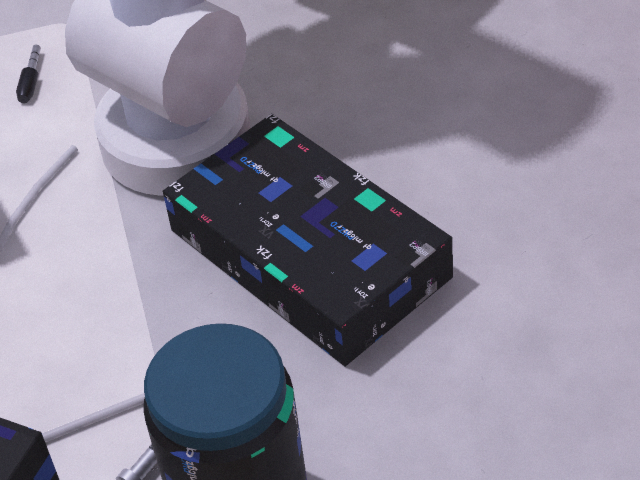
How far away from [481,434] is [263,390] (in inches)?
7.11

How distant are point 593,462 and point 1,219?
1.426ft

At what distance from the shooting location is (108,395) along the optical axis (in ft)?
2.98

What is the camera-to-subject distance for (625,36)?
109.0 centimetres

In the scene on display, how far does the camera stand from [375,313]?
89.9 centimetres

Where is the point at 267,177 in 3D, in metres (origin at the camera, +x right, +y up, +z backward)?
(-0.034, 0.041, -0.964)

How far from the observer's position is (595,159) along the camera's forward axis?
1.01 meters

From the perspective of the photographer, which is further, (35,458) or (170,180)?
(170,180)

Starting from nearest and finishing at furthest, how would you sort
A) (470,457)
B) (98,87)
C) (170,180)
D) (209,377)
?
(209,377), (470,457), (170,180), (98,87)

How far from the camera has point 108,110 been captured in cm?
102.7

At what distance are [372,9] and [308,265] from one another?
0.30m

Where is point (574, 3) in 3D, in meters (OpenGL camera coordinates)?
(0.193, 0.180, -1.119)

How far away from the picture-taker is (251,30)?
1.13 meters

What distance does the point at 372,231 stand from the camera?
926 mm

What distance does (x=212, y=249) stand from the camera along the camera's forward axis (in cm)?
95.8

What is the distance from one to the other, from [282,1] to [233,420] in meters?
0.50

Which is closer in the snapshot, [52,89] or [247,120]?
[247,120]
